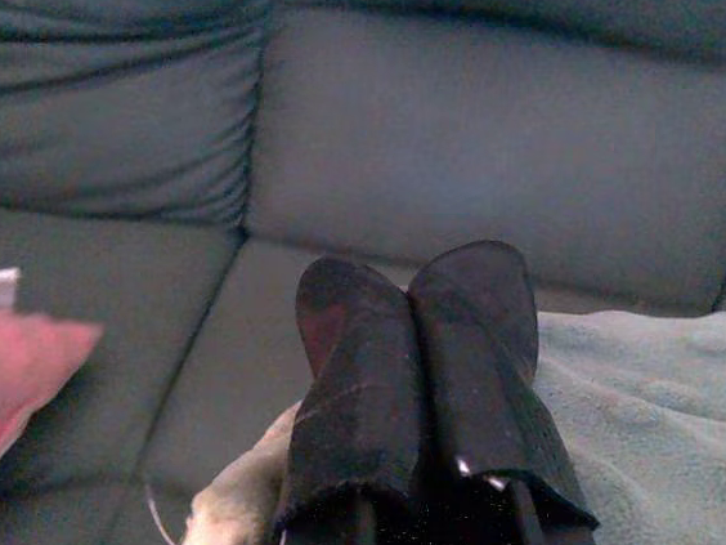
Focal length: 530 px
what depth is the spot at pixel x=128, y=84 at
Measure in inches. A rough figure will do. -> About 19 inches from the camera.
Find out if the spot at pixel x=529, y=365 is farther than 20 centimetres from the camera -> No.
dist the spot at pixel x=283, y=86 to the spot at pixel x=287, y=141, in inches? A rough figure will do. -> About 2 inches, straight-line.
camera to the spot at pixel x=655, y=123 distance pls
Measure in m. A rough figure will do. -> Close to 0.50 metres.
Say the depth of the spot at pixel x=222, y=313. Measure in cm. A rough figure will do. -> Around 43 centimetres.
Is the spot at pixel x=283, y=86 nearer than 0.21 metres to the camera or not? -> No.
